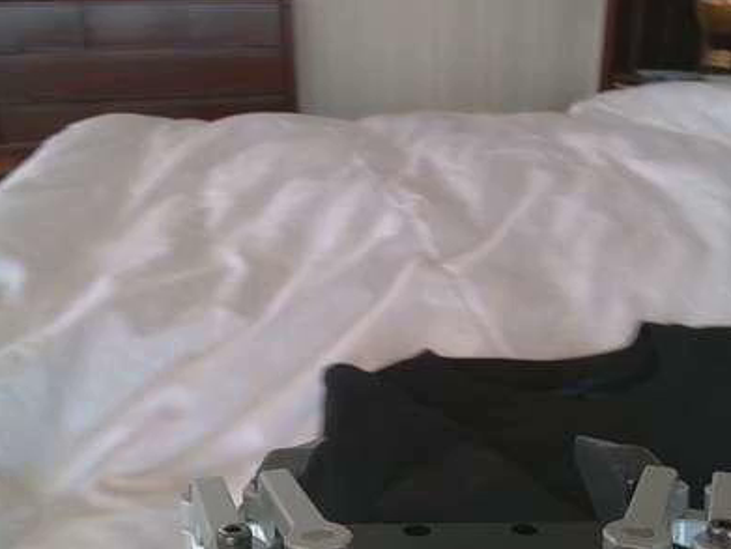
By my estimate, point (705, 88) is 139.2 centimetres from the camera.
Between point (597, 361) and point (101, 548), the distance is 32.3 centimetres.
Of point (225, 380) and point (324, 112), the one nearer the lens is point (225, 380).
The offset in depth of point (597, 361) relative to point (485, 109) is -315.7 centimetres.
